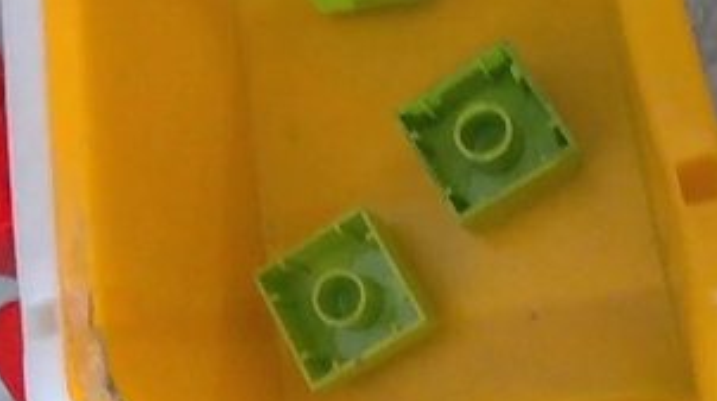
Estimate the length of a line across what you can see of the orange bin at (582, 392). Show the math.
Physical span ~ 12.1 cm
Edges: (53, 136), (702, 70)
Apparent span = sqrt((702 - 53)**2 + (136 - 70)**2) = 652 px
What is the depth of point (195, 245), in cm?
21.1
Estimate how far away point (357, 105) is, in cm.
24.5
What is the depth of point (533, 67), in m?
0.231
